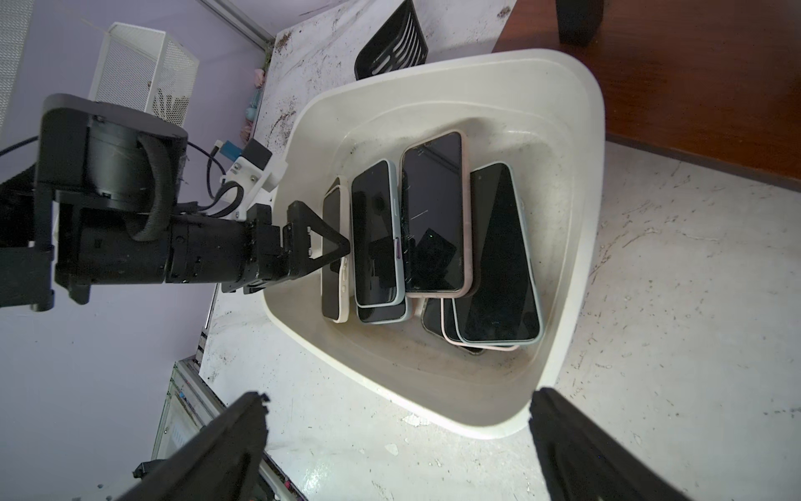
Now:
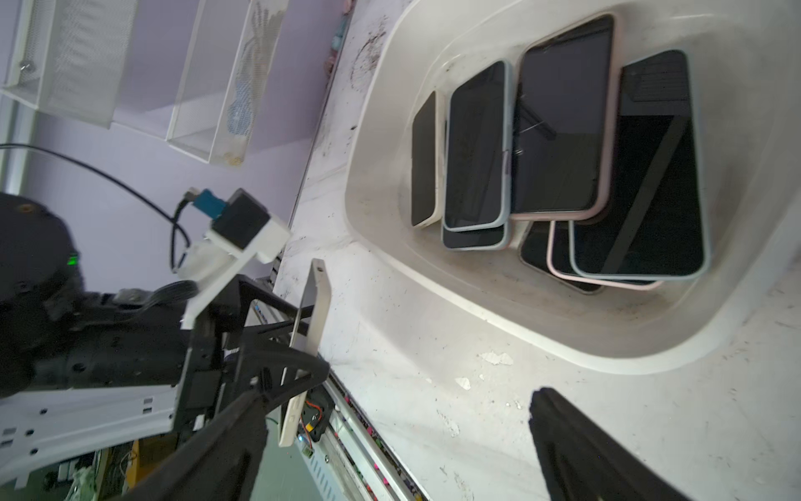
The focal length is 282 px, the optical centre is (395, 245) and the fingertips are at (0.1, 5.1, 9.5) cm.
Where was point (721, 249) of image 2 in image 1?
[550, 320]
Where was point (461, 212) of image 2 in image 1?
[368, 291]
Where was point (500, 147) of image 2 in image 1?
[391, 234]
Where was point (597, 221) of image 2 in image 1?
[469, 296]
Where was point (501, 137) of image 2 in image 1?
[391, 226]
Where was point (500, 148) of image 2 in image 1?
[391, 236]
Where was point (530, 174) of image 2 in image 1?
[417, 258]
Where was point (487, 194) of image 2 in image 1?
[387, 271]
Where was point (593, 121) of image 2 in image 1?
[455, 217]
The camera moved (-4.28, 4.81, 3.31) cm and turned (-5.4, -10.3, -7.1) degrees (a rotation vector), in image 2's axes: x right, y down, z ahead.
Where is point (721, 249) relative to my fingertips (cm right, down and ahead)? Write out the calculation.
In image 1: (550, 320)
Lens distortion: small
Without the rotation = (550, 320) rotated by (5.4, 10.3, 7.1) degrees = (608, 323)
Parallax in x = 608 - 721 = -113 px
Pixels from centre = 608 - 395 = 213 px
Depth = (focal length · move right - pixels from centre · move ahead) / parallax = (282 · (-4.28) - 213 · 3.31) / (-113) = (-1206.96 - 705.03) / (-113) = -1911.99 / (-113) = 16.9 cm
Right of the camera = (x - centre x) · depth / focal length = (721 - 395) · 16.9 / 282 = 19.5 cm
Down from the camera = (y - centre y) · depth / focal length = (249 - 245) · 16.9 / 282 = 0.2 cm
From the fingertips = (right, down, depth) - fingertips = (19.5, 0.2, 16.9) - (0.1, 5.1, 9.5) = (19.4, -4.9, 7.4) cm
Would the fingertips close on that exact spot? no
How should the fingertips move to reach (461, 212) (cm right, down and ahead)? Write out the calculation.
In image 1: (368, 291)
Lens distortion: small, but non-square pixels can throw off triangulation
Depth ≈ 28.0 cm
Right of the camera ≈ 6.6 cm
Down from the camera ≈ -3.0 cm
From the fingertips = (right, down, depth) - fingertips = (6.6, -3.0, 28.0) - (0.1, 5.1, 9.5) = (6.5, -8.1, 18.5) cm
Would the fingertips close on that exact spot? no
